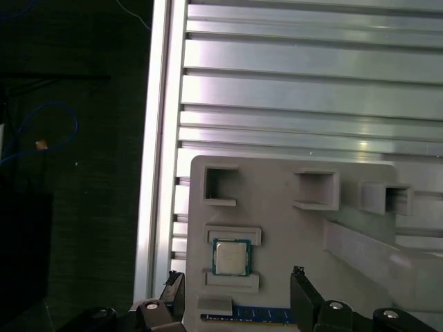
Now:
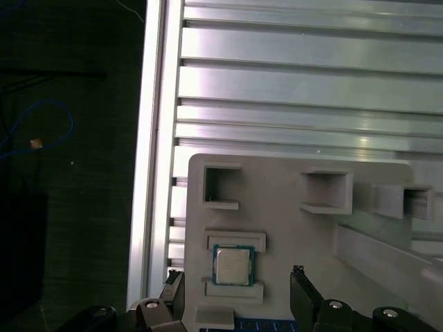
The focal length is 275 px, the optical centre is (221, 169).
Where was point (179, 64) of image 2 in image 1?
[182, 73]
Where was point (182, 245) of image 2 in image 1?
[185, 240]
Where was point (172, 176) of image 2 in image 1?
[175, 175]
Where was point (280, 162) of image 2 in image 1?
[275, 163]
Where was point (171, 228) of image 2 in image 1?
[175, 224]
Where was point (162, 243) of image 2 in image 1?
[166, 237]
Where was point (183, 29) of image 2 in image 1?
[186, 41]
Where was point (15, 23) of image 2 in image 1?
[22, 27]
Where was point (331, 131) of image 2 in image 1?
[322, 135]
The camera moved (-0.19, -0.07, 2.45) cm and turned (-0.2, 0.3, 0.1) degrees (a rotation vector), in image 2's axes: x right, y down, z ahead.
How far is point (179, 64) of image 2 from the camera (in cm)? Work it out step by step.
In image 1: (182, 73)
Lens distortion: small
Without the rotation = (182, 73) rotated by (0.2, -0.3, -0.1) degrees = (180, 72)
Parallax in y = 72 - 64 = 8 px, too small to triangulate
Estimated depth ~ 27.6 cm
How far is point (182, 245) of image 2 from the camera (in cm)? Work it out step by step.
In image 1: (185, 240)
Lens distortion: small
Without the rotation = (185, 240) rotated by (0.2, -0.3, -0.1) degrees = (184, 239)
Parallax in y = 239 - 245 = -6 px, too small to triangulate
Estimated depth ~ 27.1 cm
